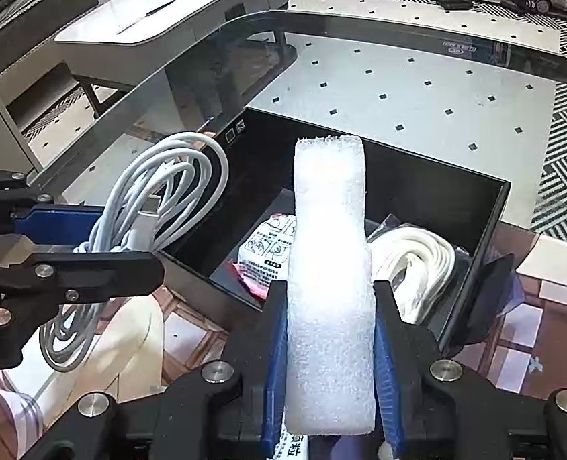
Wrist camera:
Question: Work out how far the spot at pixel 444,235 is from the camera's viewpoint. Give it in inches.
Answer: 9.3 inches

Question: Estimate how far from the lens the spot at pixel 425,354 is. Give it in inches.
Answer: 3.4 inches

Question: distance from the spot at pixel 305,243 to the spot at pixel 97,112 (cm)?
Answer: 139.7 centimetres

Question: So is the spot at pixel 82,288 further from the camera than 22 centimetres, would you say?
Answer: No

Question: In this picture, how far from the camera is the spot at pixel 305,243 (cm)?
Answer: 12.1 centimetres

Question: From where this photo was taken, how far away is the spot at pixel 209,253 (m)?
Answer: 0.282 metres

